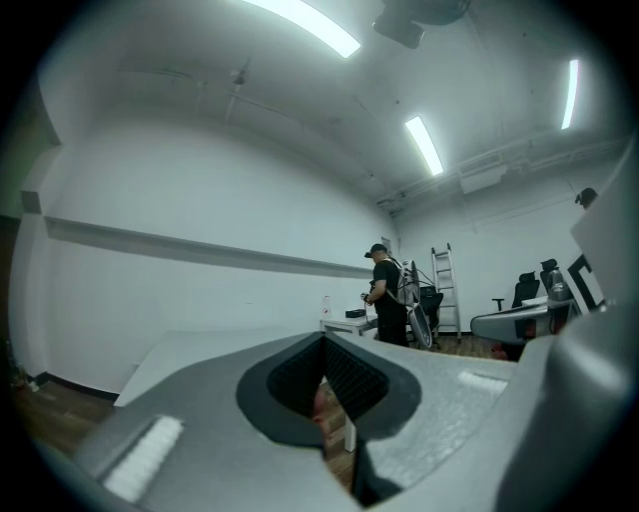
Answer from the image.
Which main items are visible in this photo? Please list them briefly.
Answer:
Person in black, ladder, office chairs, white table, ceiling lights
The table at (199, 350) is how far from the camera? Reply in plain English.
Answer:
Measured from the camera, the table at (199, 350) is 0.59 metres away.
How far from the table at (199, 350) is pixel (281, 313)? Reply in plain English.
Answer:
The 3D distance between pixel (281, 313) and the table at (199, 350) comes to 0.91 metres.
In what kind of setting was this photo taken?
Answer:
It was taken in an indoor room with plain white walls, a dark wood-look floor and bright ceiling lights.
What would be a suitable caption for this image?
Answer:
Wide-angle gripper view of a white-walled workroom
